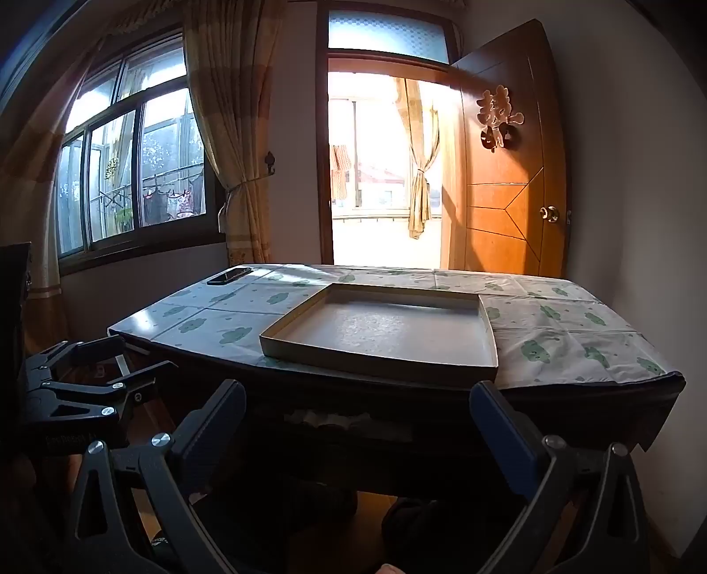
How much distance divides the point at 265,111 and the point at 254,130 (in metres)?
0.128

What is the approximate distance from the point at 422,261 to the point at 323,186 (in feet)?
6.483

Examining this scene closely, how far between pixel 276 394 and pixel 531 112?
121.4 centimetres

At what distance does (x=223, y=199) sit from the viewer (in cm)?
114.5

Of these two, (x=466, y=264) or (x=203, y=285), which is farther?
(x=466, y=264)

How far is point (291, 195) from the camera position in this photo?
1214 mm

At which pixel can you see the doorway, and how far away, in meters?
(380,177), 2.686 meters

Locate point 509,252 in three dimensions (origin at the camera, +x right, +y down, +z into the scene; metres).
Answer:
(0.655, -0.228, 1.030)

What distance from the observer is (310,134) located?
112.3 cm

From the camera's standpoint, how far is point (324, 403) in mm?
305

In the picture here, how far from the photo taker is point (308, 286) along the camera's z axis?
0.621 metres

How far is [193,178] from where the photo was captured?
1.161m

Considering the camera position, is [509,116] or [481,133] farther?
[481,133]

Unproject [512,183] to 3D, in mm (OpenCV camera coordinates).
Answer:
(650, -509, 921)

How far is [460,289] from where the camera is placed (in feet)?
1.871

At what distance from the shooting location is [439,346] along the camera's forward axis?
1.154 ft

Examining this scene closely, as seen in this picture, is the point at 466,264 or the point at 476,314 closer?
the point at 476,314

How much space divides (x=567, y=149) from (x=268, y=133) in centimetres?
128.0
